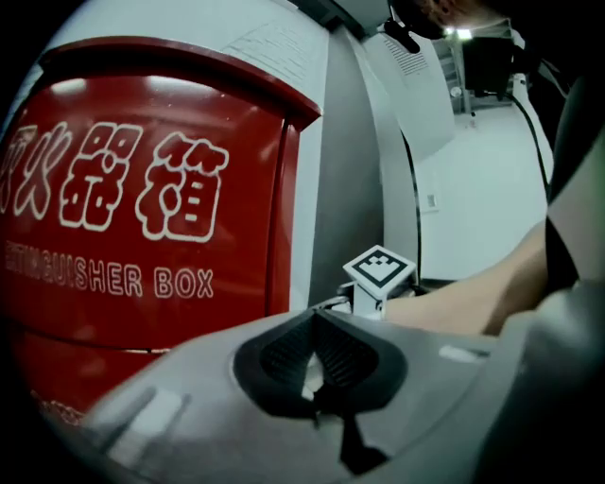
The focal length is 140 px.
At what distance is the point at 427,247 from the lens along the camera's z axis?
2.095 metres

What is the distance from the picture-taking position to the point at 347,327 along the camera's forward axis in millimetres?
75

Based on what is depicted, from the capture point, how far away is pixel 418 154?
2294mm

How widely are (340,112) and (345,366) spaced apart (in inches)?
25.04

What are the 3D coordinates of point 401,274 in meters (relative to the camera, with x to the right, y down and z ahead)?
(0.108, 0.040, 0.143)

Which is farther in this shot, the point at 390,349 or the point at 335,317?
the point at 335,317

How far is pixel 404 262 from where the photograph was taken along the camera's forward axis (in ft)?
0.507

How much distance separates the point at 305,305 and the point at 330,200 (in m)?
0.306

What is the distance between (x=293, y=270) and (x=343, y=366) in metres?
0.308

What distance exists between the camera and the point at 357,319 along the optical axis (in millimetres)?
84

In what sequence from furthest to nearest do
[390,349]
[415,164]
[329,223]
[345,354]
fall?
[415,164], [329,223], [345,354], [390,349]

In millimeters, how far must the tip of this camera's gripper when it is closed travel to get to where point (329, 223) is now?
290

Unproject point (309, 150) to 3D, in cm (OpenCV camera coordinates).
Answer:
(0.9, -29.4, 42.5)

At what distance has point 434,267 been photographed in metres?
1.950

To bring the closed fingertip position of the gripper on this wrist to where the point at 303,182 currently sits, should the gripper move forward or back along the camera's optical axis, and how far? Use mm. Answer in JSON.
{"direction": "forward", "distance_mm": 299}

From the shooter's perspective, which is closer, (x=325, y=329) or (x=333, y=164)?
(x=325, y=329)

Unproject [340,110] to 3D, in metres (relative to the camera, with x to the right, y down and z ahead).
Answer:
(0.123, -0.471, 0.403)

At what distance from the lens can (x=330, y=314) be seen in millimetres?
96

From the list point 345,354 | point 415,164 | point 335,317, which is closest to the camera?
point 345,354

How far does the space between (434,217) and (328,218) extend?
2.803m

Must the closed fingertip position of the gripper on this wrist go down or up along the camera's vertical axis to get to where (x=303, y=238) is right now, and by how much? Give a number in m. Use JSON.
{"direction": "up", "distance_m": 0.056}

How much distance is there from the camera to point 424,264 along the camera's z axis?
6.883 feet

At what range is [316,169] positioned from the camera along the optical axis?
430 millimetres

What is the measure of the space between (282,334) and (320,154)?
0.508 metres

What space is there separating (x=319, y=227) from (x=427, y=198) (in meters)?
2.947

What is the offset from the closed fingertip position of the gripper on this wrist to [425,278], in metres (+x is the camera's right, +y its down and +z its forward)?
(2.094, 0.633, 1.928)

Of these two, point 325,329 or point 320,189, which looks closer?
point 325,329
